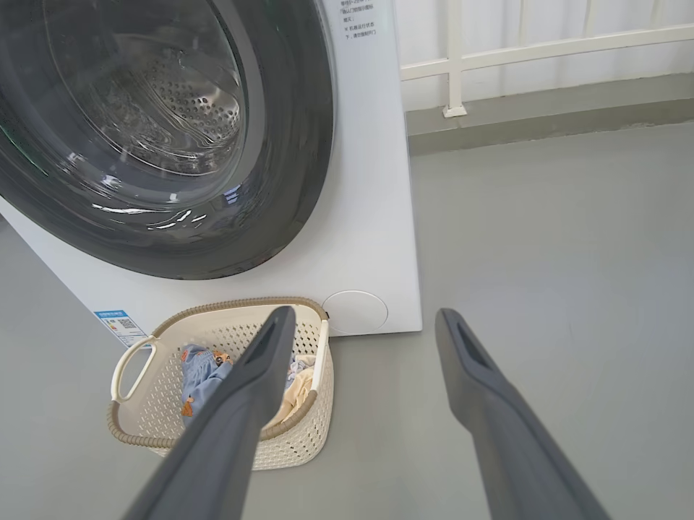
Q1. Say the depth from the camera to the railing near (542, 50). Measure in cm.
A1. Roughly 98.6 cm

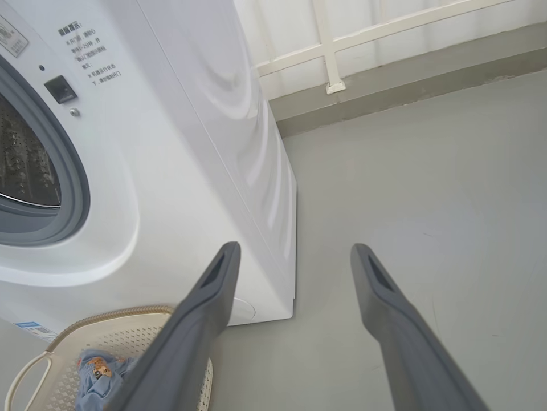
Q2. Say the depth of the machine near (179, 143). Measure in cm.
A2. Roughly 27.4 cm

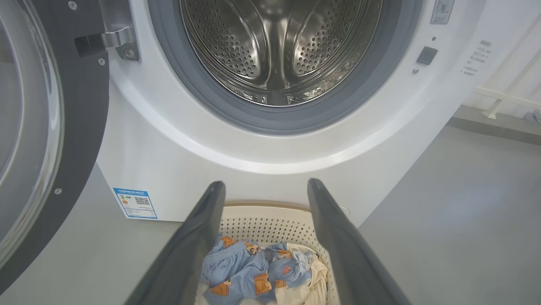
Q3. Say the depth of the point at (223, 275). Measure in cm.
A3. Roughly 38.6 cm

